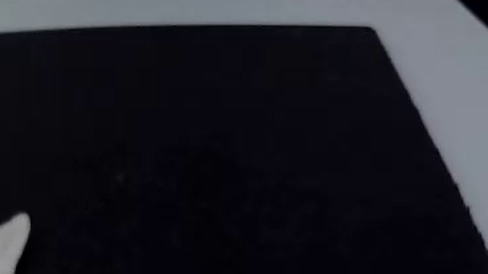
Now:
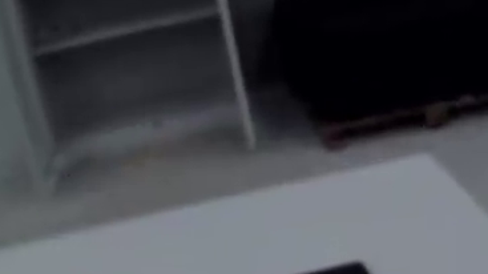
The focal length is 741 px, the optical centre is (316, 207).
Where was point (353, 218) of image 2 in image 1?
[370, 8]
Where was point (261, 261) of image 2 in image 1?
[282, 15]
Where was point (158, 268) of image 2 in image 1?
[186, 7]
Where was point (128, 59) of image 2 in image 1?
out of view
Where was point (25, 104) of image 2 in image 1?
out of view
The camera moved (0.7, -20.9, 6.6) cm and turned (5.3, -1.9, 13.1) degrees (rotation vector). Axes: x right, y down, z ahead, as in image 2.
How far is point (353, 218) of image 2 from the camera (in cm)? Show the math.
In image 1: (370, 8)
Lens distortion: too large to triangulate
Depth by eye: about 92.8 cm
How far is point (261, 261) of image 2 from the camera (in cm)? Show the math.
In image 1: (282, 15)
Lens distortion: too large to triangulate
Depth by eye: about 86.4 cm
